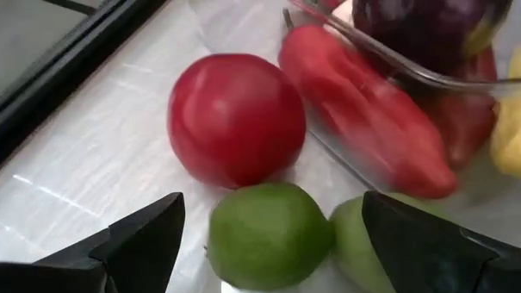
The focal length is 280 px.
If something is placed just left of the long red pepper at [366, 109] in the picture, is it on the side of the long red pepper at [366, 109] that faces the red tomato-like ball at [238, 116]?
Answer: yes
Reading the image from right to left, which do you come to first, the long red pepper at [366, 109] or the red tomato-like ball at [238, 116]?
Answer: the long red pepper
